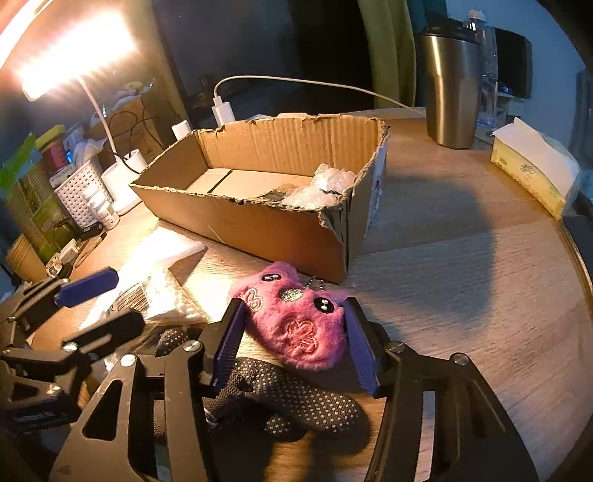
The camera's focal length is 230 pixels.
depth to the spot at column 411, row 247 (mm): 152
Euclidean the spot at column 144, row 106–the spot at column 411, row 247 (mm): 491
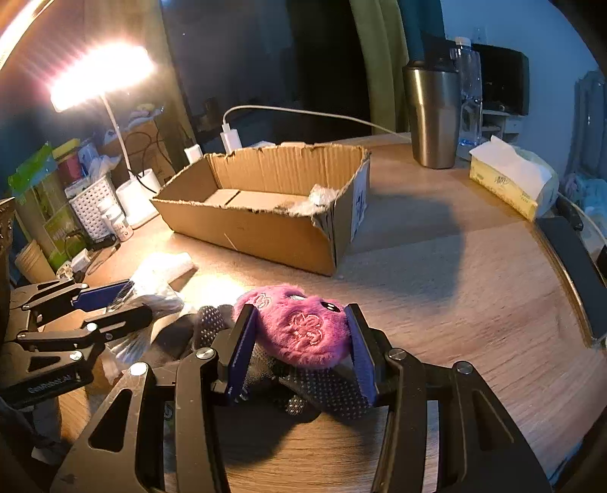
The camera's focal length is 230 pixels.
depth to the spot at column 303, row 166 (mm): 269
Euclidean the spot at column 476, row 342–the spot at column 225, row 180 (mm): 379
